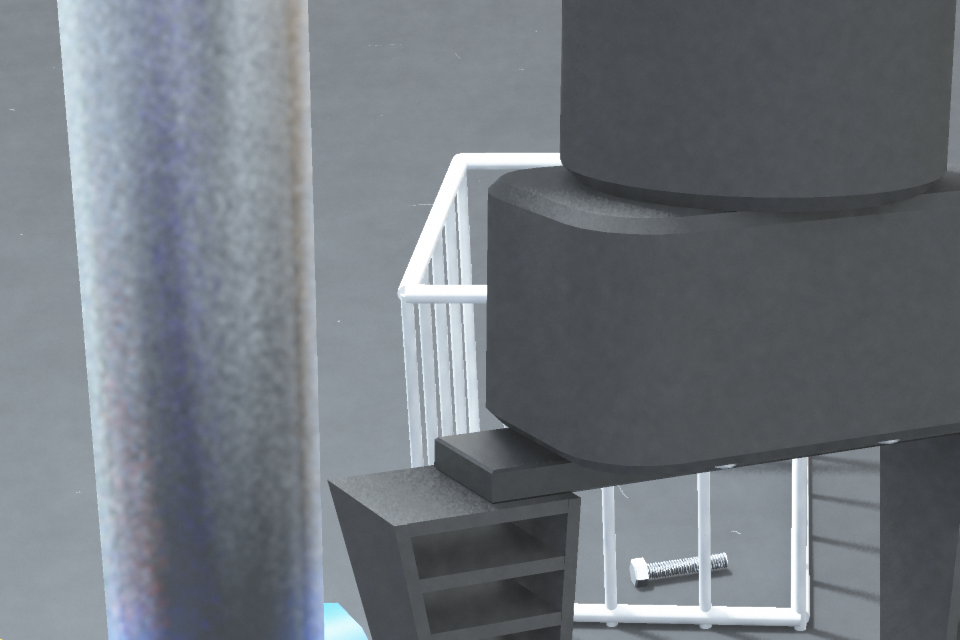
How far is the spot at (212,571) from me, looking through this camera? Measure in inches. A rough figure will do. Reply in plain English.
The spot at (212,571) sits about 26 inches away.

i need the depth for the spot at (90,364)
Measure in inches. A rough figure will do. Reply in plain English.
That's 26 inches.

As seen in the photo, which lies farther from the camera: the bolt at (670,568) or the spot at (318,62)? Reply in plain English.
The spot at (318,62), it's more distant.

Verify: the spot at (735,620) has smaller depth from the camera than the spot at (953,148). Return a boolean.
True

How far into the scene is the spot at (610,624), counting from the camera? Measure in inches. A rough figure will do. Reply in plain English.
About 45 inches from the camera.

